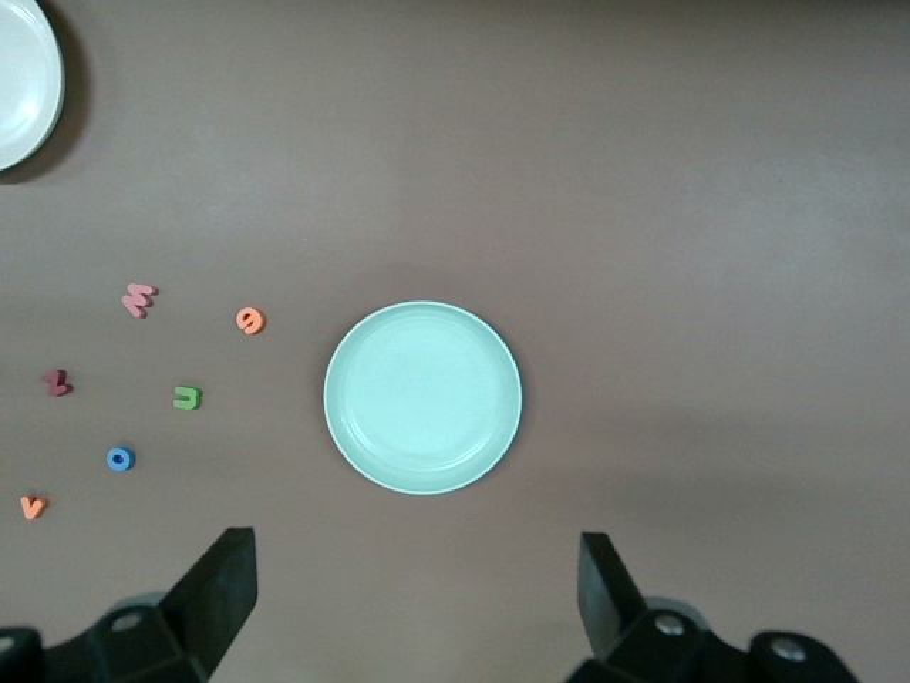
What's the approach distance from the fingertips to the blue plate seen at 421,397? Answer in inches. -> about 15.9 inches
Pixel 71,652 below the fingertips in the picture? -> yes
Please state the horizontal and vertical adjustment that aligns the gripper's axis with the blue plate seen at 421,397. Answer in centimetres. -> left by 2.4 centimetres, then down by 4.3 centimetres
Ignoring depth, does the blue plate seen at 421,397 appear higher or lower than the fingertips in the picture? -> higher
